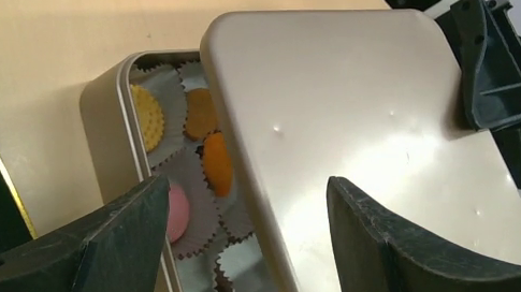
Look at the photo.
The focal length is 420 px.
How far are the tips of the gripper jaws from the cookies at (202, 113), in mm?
Around 161 millimetres
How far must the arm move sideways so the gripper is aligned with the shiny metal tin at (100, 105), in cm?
9.1 centimetres to the left
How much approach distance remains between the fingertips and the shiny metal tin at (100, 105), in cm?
Around 9.1 centimetres
